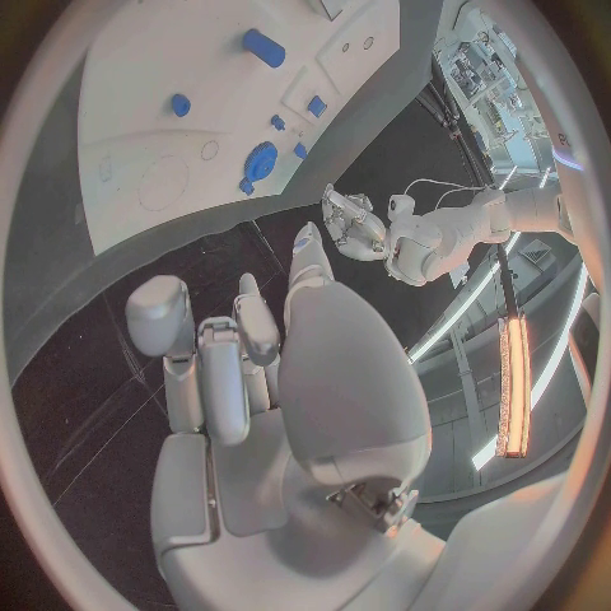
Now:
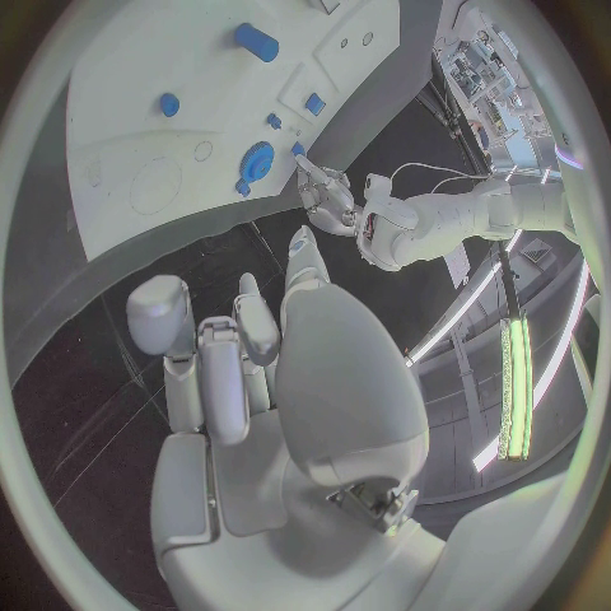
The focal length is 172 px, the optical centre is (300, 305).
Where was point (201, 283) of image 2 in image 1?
[203, 281]
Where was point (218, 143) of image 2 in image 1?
[224, 143]
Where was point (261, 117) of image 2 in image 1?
[265, 119]
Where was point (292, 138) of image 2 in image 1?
[294, 139]
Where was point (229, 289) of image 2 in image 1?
[230, 288]
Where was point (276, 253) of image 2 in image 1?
[277, 252]
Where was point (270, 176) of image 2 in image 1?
[273, 175]
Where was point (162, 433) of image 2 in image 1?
[163, 431]
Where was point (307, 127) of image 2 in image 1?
[309, 129]
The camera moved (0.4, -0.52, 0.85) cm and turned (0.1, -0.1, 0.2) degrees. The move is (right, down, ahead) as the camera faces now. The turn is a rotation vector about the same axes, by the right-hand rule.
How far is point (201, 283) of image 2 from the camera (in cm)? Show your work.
Same point in image 1: (203, 281)
Lens distortion: too large to triangulate
Depth ≈ 66.6 cm
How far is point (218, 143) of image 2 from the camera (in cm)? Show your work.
Same point in image 1: (224, 143)
Lens distortion: too large to triangulate
Depth ≈ 15.8 cm
